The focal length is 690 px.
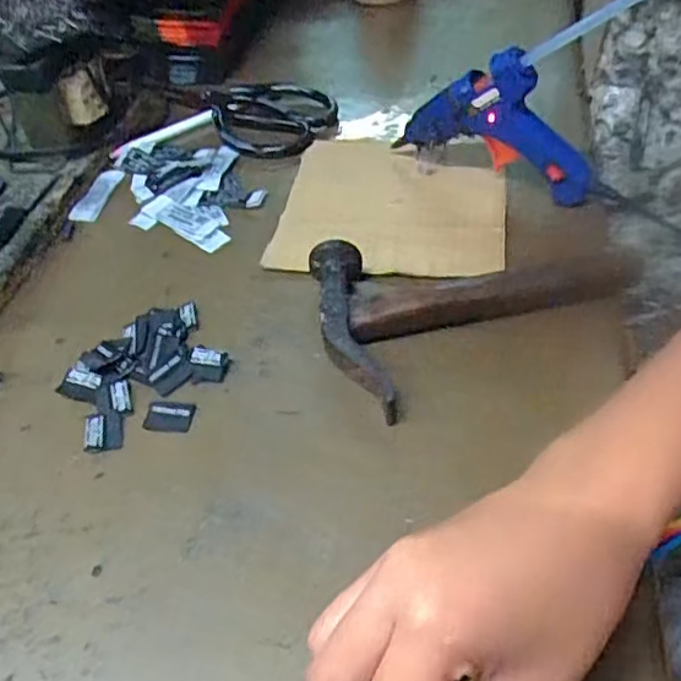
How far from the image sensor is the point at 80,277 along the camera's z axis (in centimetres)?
47.3

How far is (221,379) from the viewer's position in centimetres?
39.0

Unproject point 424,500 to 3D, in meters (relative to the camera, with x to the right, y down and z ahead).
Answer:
(0.040, 0.077, 0.334)

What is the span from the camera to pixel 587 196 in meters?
0.469

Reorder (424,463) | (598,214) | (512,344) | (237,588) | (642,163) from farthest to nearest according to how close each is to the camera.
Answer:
(642,163), (598,214), (512,344), (424,463), (237,588)

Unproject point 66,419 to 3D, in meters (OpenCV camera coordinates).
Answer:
(-0.153, 0.044, 0.379)

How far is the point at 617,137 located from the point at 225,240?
341 millimetres

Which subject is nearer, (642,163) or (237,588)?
(237,588)

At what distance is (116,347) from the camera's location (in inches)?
15.93

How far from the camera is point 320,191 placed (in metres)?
0.508

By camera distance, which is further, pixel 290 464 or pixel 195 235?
pixel 195 235

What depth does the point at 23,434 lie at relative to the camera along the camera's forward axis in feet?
1.233

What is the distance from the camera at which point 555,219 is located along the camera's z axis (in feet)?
1.556

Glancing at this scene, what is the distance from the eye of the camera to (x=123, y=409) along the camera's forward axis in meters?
0.378

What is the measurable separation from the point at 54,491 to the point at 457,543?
0.221m

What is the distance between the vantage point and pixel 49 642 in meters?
0.292

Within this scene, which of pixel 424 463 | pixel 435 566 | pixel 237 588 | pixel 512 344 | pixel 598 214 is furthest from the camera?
pixel 598 214

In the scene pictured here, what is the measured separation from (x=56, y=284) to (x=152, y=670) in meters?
0.280

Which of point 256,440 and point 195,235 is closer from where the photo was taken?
point 256,440

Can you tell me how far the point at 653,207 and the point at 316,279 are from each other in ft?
0.976

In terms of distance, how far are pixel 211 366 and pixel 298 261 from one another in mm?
101

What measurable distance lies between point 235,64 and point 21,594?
0.546m

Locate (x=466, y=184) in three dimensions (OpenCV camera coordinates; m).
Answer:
(0.093, -0.116, 0.512)
